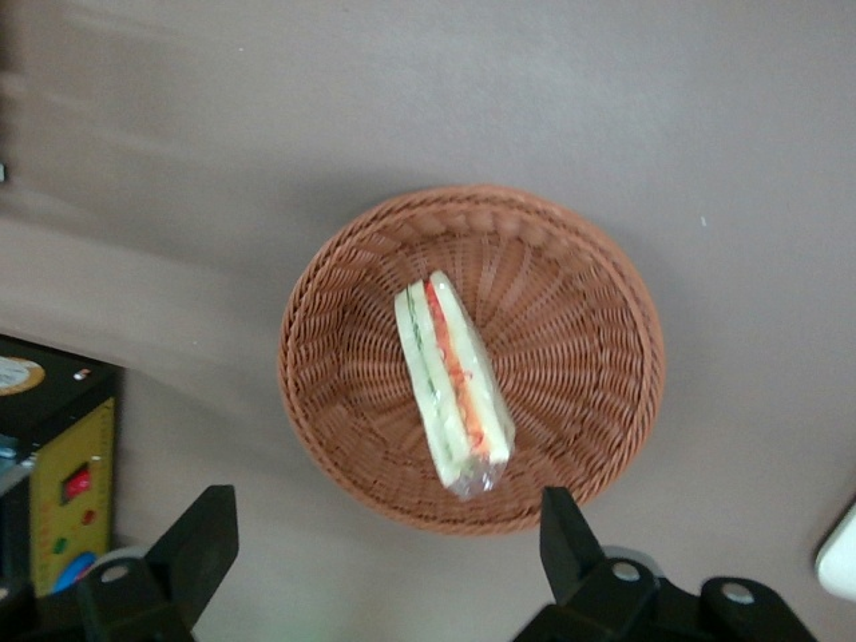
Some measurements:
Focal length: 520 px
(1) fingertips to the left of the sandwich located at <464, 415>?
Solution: yes
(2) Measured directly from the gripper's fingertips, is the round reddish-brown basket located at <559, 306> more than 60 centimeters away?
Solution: no
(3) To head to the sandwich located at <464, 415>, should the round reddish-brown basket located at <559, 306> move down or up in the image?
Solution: down
